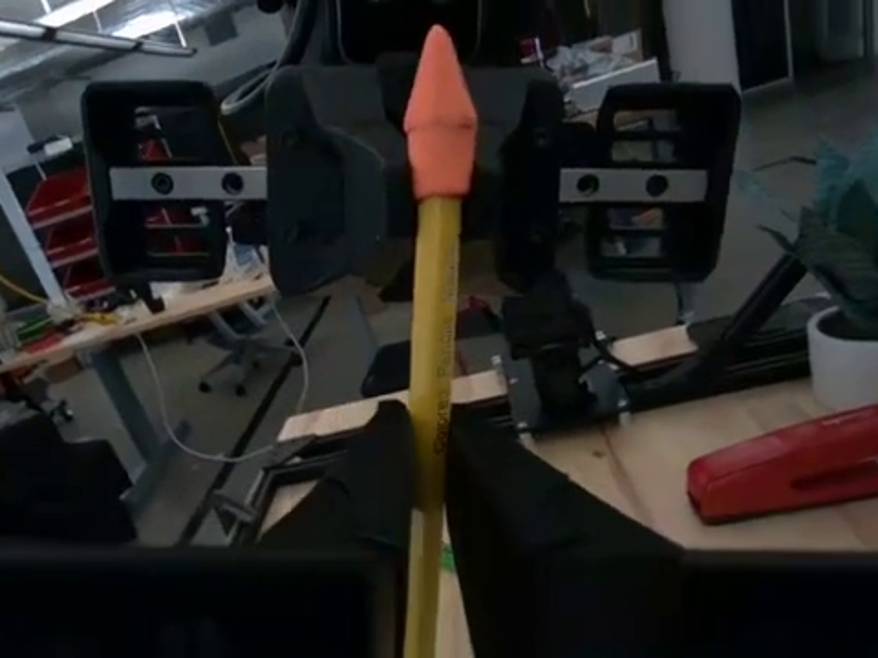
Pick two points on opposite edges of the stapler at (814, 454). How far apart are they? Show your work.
Physical size ≈ 6.3 cm
Edges: (808, 422), (825, 503)
Apparent size = √((825 - 808)² + (503 - 422)²) = 83 px
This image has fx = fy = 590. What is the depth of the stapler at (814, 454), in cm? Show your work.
Depth = focal length · physical size / apparent size = 590 · 6.3 / 83 = 44.8 cm
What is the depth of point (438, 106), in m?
0.093
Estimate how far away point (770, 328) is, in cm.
65.0
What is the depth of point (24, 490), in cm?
206.8
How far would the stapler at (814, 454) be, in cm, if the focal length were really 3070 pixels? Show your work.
Depth = focal length · physical size / apparent size = 3070 · 6.3 / 83 = 233.0 cm
